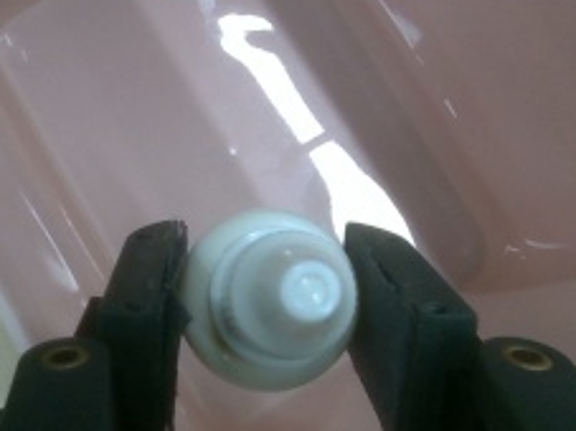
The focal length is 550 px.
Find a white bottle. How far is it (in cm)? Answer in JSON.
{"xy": [270, 297], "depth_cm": 8.1}
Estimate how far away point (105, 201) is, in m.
0.240
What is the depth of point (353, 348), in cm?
9.3
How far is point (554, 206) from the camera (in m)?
0.202
